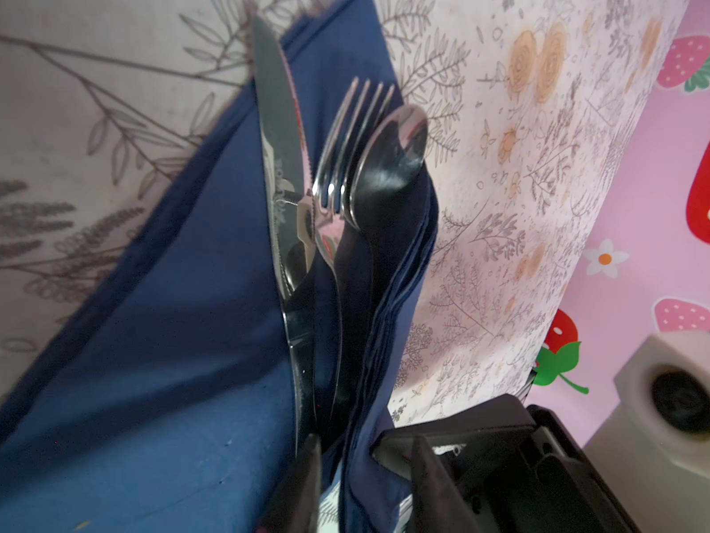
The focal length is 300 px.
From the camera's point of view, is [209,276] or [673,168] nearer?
[209,276]

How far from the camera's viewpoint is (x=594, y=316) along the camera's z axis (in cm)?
51.4

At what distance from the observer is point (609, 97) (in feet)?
0.955

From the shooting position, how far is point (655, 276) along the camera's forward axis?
0.454 meters

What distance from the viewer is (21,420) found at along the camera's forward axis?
7.1 cm

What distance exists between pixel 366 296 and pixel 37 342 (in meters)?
0.097

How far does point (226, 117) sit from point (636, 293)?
64.0 cm

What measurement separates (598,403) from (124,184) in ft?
2.320

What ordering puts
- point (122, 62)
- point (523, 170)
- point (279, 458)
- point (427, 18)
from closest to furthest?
point (122, 62) → point (427, 18) → point (279, 458) → point (523, 170)

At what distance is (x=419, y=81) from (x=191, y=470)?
161 mm

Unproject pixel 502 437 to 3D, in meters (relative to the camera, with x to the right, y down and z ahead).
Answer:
(0.073, 0.078, 0.139)

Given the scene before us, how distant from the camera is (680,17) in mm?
372

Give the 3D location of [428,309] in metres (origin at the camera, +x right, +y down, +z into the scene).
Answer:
(0.048, 0.026, 0.189)

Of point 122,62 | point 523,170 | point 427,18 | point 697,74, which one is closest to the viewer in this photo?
point 122,62

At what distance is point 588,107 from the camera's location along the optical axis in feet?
0.849

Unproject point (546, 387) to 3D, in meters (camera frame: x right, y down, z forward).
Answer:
(0.388, 0.229, 0.575)

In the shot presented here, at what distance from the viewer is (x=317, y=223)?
10.5 cm

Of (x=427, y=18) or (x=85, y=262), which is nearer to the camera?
(x=85, y=262)

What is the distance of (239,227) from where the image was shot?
0.090m

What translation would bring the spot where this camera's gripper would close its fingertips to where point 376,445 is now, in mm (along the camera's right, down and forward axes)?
(7, 21, 39)

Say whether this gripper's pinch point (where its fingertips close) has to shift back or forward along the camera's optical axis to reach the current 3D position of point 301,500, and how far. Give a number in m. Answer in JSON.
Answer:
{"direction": "back", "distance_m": 0.022}

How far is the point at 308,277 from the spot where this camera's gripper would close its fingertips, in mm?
58

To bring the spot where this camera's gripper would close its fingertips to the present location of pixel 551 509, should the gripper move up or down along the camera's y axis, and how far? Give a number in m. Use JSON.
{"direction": "down", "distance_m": 0.046}

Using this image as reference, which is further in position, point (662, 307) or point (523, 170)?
point (662, 307)

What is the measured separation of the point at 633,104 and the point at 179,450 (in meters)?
0.544

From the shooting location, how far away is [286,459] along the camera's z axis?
0.139 meters

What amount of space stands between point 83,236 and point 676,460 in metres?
0.176
